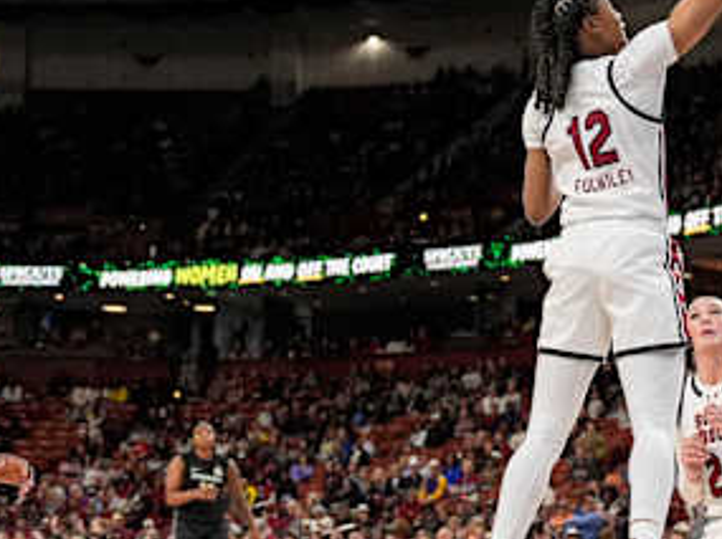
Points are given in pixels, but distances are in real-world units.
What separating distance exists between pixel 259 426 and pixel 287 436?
1047 millimetres

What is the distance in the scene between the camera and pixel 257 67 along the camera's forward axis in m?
42.7

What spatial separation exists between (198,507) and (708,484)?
8632mm

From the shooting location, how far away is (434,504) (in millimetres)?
26673

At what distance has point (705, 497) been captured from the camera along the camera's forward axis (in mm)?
6569

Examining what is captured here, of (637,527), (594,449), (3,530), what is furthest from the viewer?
(3,530)

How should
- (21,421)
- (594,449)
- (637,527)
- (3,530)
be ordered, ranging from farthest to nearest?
(21,421) > (3,530) > (594,449) > (637,527)

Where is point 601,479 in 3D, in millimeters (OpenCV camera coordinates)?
(3518, 3075, 25132)

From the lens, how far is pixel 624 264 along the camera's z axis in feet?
18.4

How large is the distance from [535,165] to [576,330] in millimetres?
640

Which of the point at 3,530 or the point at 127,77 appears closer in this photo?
the point at 3,530

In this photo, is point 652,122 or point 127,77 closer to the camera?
point 652,122

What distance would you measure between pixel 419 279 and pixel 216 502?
2003 cm

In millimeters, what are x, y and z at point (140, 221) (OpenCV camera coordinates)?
(-5120, -1114, 40761)

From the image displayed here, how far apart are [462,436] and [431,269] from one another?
4.22 m

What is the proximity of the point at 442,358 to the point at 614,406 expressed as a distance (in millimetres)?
7221

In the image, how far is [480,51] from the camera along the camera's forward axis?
40087 millimetres

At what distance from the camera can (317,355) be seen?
37.5 metres

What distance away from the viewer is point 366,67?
4129cm

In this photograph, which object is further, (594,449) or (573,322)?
(594,449)

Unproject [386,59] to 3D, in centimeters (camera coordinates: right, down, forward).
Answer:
(61, -496, 4111)

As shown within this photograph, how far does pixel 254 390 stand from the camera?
1483 inches

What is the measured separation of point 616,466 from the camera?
2564 centimetres
